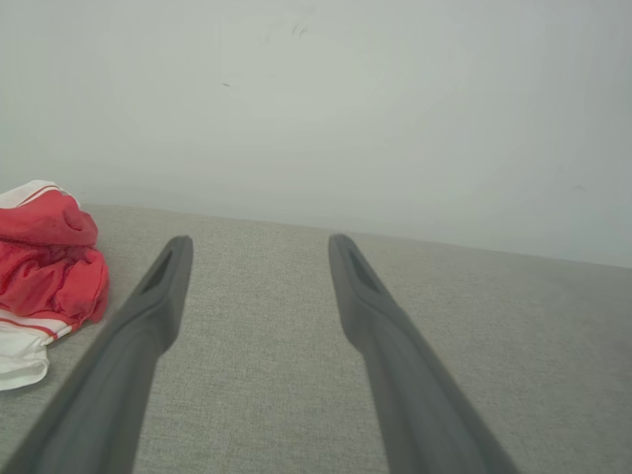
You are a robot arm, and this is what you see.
The surface at (x=566, y=94) — depth, in cm? Number only.
Answer: 59.2
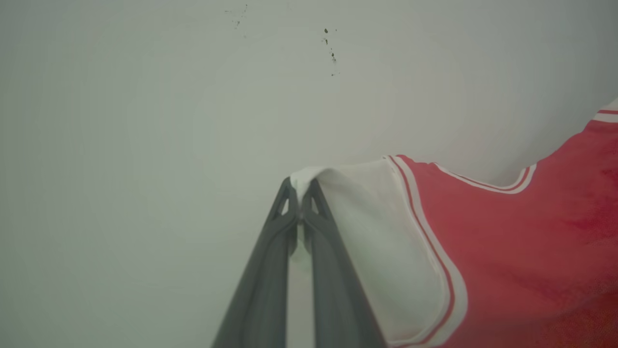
The pale wall at (x=193, y=96) — depth, in cm? Number only.
Answer: 31.1
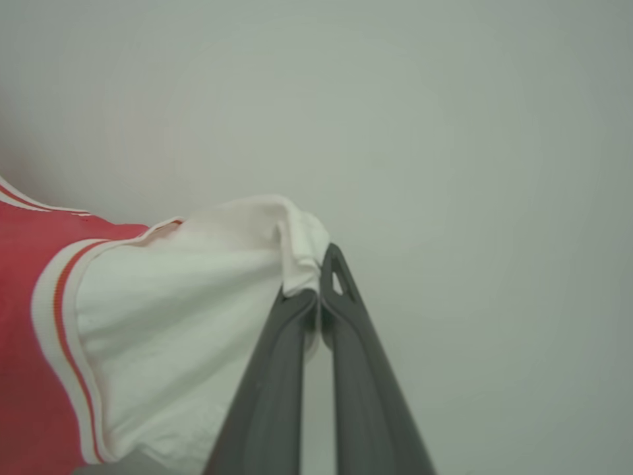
The surface at (x=300, y=76) — depth, in cm? Number only.
Answer: 27.0
